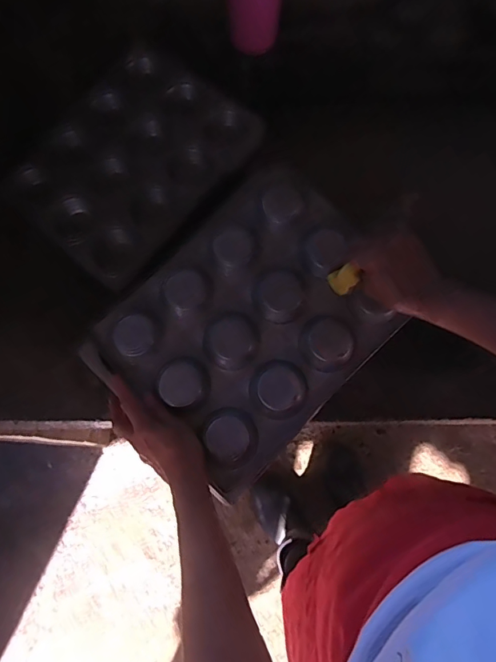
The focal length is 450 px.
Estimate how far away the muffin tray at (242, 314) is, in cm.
52.2
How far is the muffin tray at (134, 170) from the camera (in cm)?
64.1
